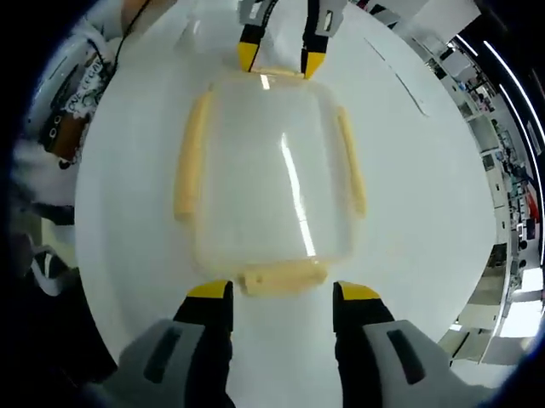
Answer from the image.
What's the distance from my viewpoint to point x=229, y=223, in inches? Approx. 5.1 inches.
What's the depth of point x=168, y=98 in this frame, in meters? Approx. 0.137 meters.
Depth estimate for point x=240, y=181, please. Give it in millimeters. Approx. 138 millimeters.
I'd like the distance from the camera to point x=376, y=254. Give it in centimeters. Approx. 15.4 centimeters.
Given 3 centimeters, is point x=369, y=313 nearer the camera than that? No.
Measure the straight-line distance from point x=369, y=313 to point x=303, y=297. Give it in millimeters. Approx. 75 millimeters.
